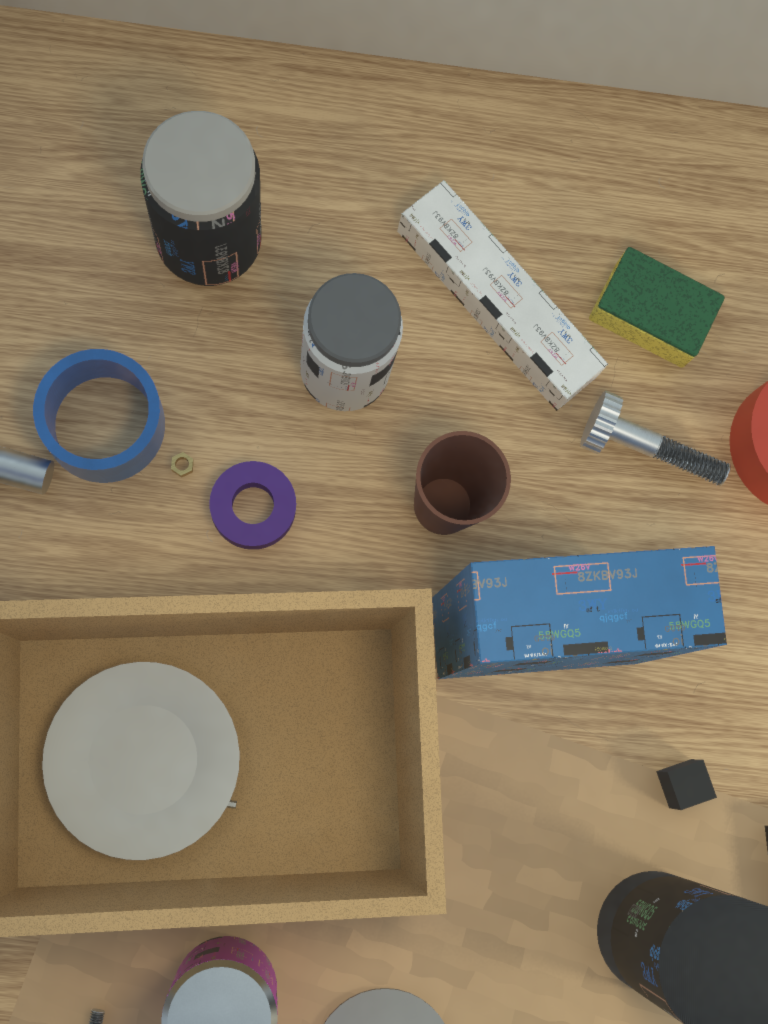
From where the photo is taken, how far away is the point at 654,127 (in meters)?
1.072

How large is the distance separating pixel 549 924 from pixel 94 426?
511mm

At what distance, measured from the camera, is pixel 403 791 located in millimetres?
910

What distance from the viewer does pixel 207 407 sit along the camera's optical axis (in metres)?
0.997

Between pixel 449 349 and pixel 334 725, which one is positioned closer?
pixel 334 725

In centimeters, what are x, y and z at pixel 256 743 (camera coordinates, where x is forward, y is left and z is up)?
(95.1, 9.5, -17.3)

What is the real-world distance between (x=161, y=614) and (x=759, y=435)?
0.482 meters

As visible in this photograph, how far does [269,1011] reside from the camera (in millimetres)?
817

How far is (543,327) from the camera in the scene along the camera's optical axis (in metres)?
0.993

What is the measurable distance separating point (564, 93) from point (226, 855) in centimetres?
67.4

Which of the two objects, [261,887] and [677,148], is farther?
[677,148]

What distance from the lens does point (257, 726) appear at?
95.3 cm

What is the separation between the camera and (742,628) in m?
1.002

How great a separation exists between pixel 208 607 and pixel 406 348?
0.318 metres

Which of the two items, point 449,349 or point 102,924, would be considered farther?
point 449,349

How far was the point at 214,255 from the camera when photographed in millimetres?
948

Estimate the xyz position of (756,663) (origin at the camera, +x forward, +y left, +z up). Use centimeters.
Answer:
(99.8, -29.2, -11.9)
